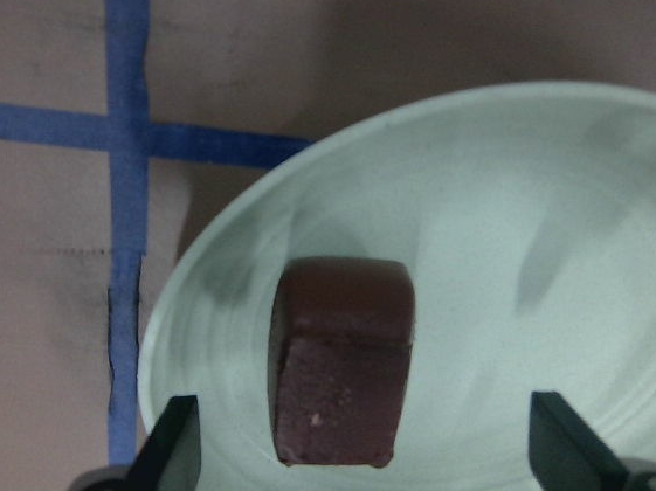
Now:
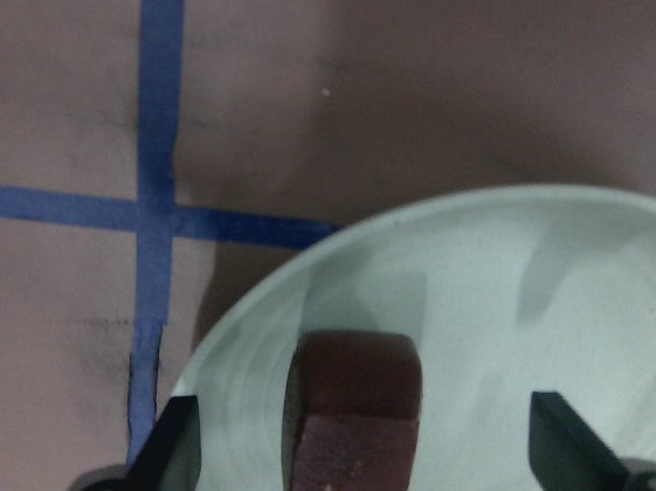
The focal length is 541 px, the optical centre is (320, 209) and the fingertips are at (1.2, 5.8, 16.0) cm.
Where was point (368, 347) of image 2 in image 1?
[357, 269]
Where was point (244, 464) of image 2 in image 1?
[232, 404]
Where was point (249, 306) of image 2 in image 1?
[226, 227]
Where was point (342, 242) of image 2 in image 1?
[327, 149]
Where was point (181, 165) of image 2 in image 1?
[155, 74]
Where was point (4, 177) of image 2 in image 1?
out of view
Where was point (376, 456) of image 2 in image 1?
[366, 382]
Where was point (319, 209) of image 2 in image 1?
[305, 125]
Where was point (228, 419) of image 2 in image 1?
[214, 355]
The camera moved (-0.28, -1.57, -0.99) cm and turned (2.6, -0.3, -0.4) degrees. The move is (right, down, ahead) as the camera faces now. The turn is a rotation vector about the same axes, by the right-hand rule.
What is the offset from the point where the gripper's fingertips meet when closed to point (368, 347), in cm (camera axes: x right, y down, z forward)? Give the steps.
In image 1: (357, 269)
Lens distortion: small
Corrected for the turn = (357, 269) rotated by (-2.6, 0.3, 0.4) degrees = (360, 294)
Disparity in y = 294 - 347 = -53 px
Pixels from centre = 294 - 209 = 85 px
Depth = (focal length * move down - pixels from centre * move ahead) / disparity = (541 * (-1.57) - 85 * (-0.99)) / (-53) = (-849.37 - (-84.15)) / (-53) = -765.22 / (-53) = 14.4 cm
Right of the camera = (x - centre x) * depth / focal length = (368 - 320) * 14.4 / 541 = 1.3 cm
Down from the camera = (y - centre y) * depth / focal length = (347 - 209) * 14.4 / 541 = 3.7 cm
From the fingertips = (right, down, depth) - fingertips = (1.3, 3.7, 14.4) - (1.2, 5.8, 16.0) = (0.1, -2.1, -1.6) cm
Between the fingers? no
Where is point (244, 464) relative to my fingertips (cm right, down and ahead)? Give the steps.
In image 1: (232, 404)
Lens distortion: small
Corrected for the turn = (232, 404) rotated by (-2.6, 0.3, 0.4) degrees = (232, 431)
Disparity in y = 431 - 464 = -33 px
Pixels from centre = 431 - 209 = 222 px
Depth = (focal length * move down - pixels from centre * move ahead) / disparity = (541 * (-1.57) - 222 * (-0.99)) / (-33) = (-849.37 - (-219.78)) / (-33) = -629.59 / (-33) = 19.1 cm
Right of the camera = (x - centre x) * depth / focal length = (244 - 320) * 19.1 / 541 = -2.7 cm
Down from the camera = (y - centre y) * depth / focal length = (464 - 209) * 19.1 / 541 = 9.0 cm
From the fingertips = (right, down, depth) - fingertips = (-2.7, 9.0, 19.1) - (1.2, 5.8, 16.0) = (-3.9, 3.2, 3.1) cm
Between the fingers? no
